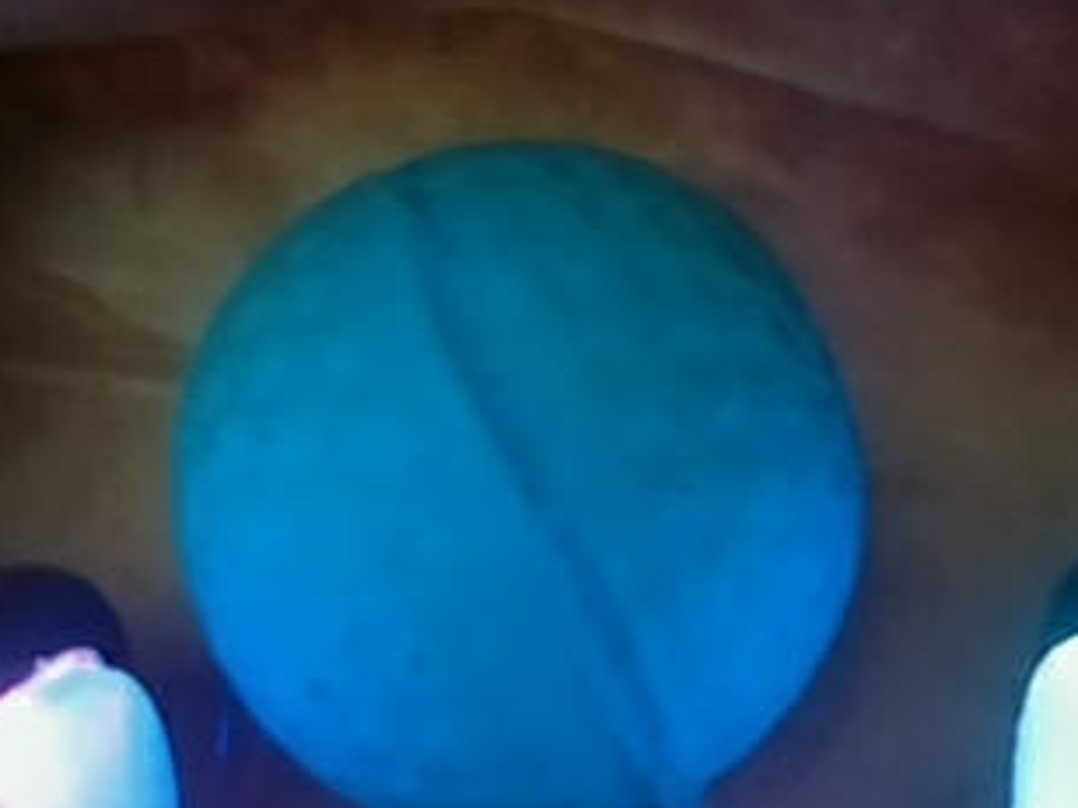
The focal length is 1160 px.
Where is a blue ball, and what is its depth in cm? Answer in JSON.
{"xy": [512, 494], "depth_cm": 5.5}
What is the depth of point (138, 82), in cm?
8.6
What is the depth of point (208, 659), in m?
0.08
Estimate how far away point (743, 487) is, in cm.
5.8
